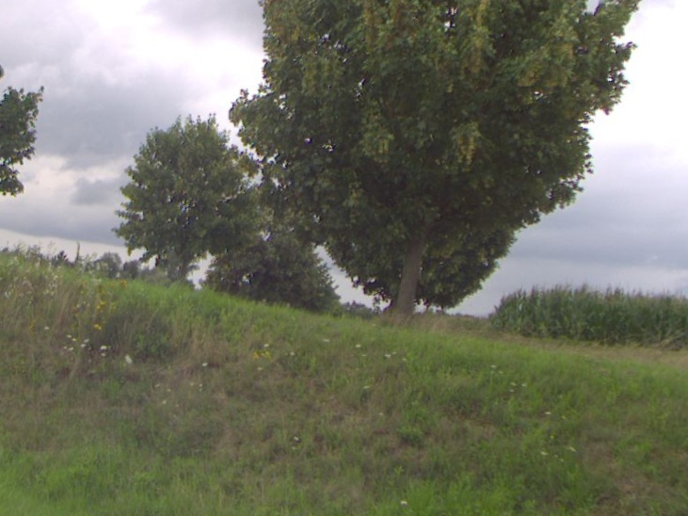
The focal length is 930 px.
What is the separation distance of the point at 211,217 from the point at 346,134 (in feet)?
82.4

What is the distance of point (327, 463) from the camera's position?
24.3 feet

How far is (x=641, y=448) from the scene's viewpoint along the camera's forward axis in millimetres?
7149

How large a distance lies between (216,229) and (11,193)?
21.5m

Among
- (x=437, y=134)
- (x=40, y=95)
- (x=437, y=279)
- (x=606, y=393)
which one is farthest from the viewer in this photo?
(x=437, y=279)

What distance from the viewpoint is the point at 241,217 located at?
4286 centimetres

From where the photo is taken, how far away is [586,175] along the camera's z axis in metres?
17.7

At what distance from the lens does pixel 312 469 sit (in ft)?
24.0

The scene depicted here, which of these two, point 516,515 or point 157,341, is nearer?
point 516,515

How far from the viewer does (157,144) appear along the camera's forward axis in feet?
142

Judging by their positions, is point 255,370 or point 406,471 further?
point 255,370

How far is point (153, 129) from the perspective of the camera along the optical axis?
43.1 meters

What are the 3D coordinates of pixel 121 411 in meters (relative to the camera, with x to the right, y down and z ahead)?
(-2.03, 1.36, 8.37)

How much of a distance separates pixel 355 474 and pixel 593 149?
15170 millimetres

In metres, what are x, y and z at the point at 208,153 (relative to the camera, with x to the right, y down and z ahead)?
(-6.35, -4.71, 43.64)

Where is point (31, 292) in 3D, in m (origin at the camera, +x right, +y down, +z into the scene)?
(-3.74, 0.39, 10.73)

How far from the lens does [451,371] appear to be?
334 inches

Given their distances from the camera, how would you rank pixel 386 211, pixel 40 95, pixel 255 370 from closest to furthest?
1. pixel 255 370
2. pixel 386 211
3. pixel 40 95

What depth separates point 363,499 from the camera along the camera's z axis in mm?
6982

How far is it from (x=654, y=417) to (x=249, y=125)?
47.8 feet

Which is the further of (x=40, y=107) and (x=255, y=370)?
(x=40, y=107)

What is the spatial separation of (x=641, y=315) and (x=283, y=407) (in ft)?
66.5

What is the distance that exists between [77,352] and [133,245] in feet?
114
